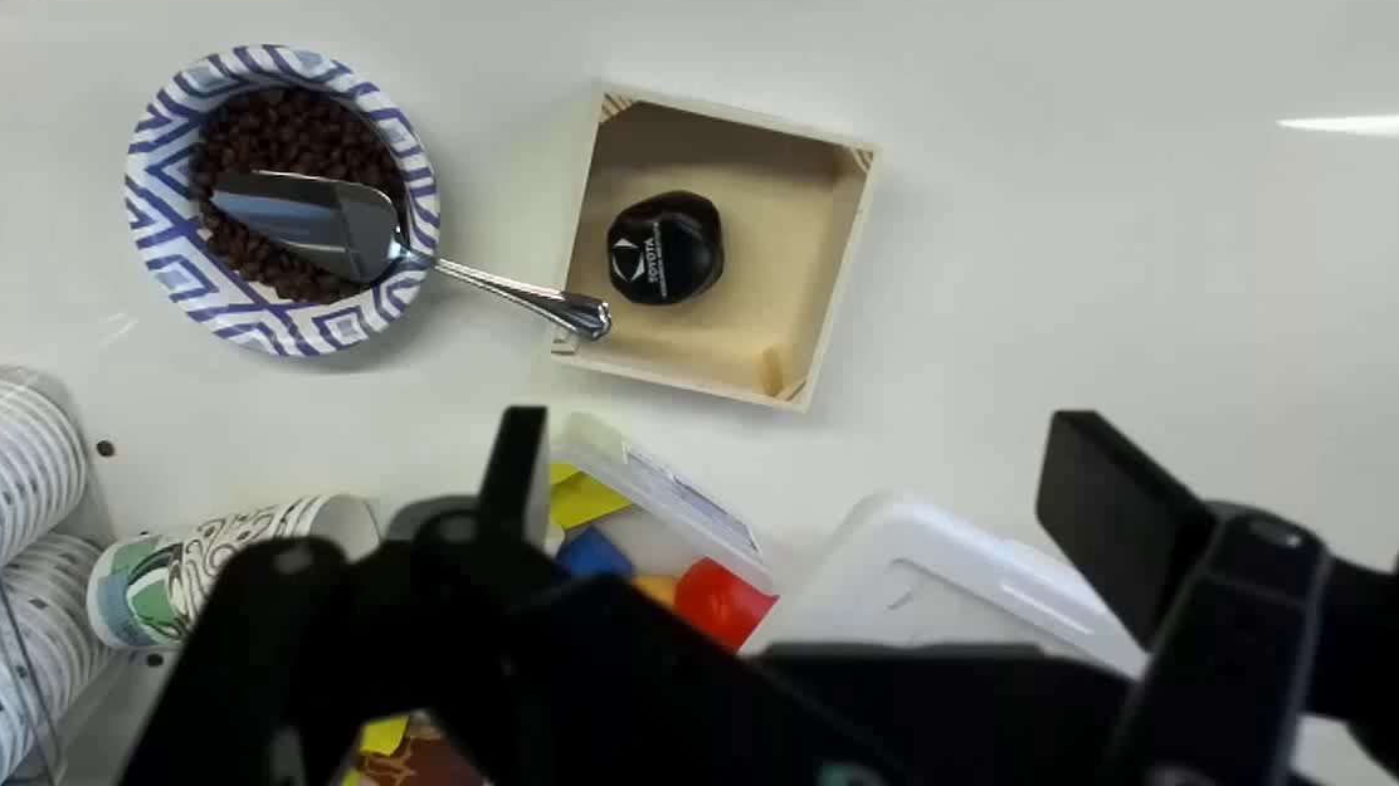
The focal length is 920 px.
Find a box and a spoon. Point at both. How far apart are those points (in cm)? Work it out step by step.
Box: pixel (731, 343), depth: about 49.7 cm
Spoon: pixel (328, 218), depth: about 46.2 cm
Offset across the image: about 21.5 cm
Depth offset = 49.7 - 46.2 = 3.5 cm
Total distance = sqrt(offset across the image^2 + depth offset^2) = sqrt(21.5^2 + 3.5^2) = 21.8 cm
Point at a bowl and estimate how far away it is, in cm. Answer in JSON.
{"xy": [273, 325], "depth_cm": 47.4}
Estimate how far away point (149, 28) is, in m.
0.46
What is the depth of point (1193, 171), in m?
0.47
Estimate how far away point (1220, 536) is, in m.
0.12
